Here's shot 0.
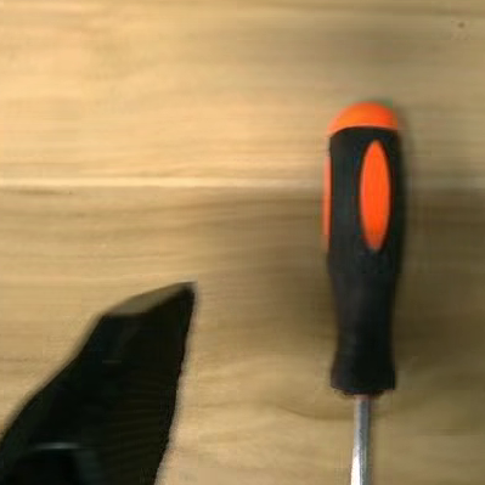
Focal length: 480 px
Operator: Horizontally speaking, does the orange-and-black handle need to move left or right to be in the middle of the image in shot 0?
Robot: left
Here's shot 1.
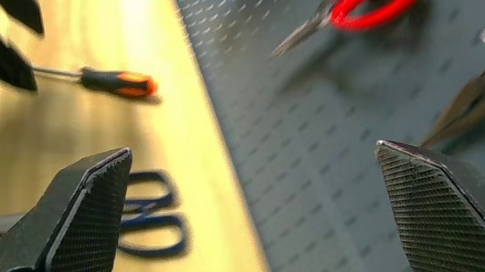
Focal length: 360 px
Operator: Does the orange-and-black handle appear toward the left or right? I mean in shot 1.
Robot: left
